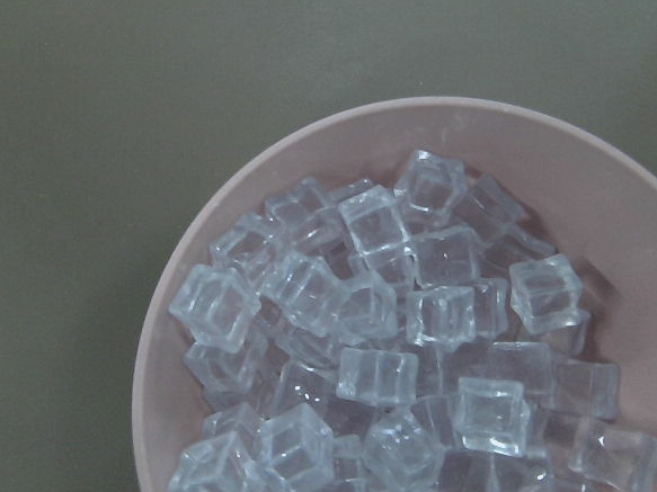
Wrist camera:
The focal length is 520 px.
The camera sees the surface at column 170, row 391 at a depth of 180 mm.
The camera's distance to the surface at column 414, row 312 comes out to 209 mm.
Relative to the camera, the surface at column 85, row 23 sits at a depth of 321 mm.
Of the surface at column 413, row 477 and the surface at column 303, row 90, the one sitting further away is the surface at column 303, row 90.
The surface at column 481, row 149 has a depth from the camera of 208 mm.
